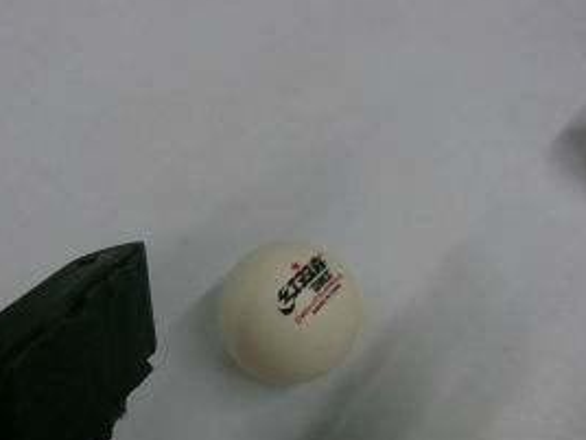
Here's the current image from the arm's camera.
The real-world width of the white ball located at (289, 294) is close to 3.7 cm.
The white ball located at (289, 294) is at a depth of 11.7 cm.
